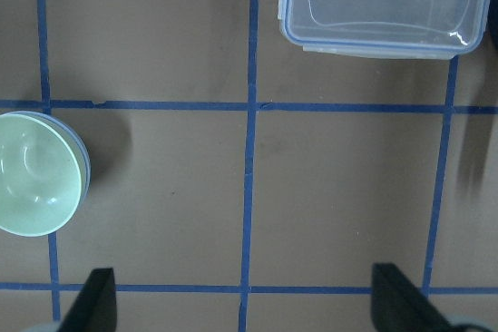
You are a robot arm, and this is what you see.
Does reaching the green bowl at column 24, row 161 mean moving the hand left or right? Answer in JSON.
Answer: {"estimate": "left"}
The green bowl: how far in front of the fingers, along the direction the hand points? Give it in mm. Answer in JSON.
Answer: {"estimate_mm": 338}
